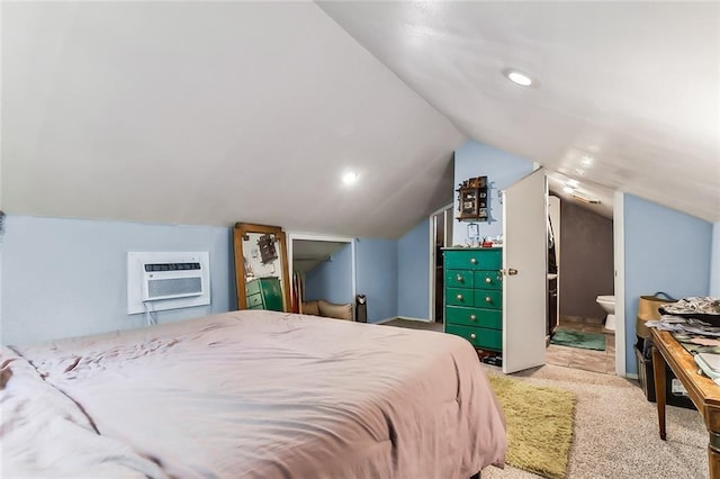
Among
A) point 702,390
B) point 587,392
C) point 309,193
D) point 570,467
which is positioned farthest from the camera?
point 309,193

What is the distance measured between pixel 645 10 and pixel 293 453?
1.29m

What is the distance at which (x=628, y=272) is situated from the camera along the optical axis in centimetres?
304

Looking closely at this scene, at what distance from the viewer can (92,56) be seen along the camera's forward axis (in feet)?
5.21

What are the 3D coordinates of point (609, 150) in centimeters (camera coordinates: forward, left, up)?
(201, -141, 50)

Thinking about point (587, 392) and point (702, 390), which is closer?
point (702, 390)

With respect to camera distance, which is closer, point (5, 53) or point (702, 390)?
point (702, 390)

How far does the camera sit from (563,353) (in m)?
3.87

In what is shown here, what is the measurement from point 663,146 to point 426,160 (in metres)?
2.67

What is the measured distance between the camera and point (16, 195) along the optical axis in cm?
196

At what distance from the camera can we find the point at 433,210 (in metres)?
5.45

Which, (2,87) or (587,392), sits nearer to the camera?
(2,87)

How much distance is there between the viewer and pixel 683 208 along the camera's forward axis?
267cm

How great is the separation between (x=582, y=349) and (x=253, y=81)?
4.27 m

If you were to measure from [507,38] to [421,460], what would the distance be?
1506 mm

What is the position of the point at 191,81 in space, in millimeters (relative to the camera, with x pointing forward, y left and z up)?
(1918, 906, 851)

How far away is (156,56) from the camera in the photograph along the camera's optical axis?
172 centimetres

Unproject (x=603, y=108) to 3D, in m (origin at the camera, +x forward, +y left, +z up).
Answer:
(1.48, -1.01, 0.54)

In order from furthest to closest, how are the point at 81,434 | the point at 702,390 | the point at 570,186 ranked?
the point at 570,186
the point at 702,390
the point at 81,434

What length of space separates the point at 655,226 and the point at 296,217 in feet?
10.5

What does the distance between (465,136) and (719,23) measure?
133 inches

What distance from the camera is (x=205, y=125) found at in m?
2.19

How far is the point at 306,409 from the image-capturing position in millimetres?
980
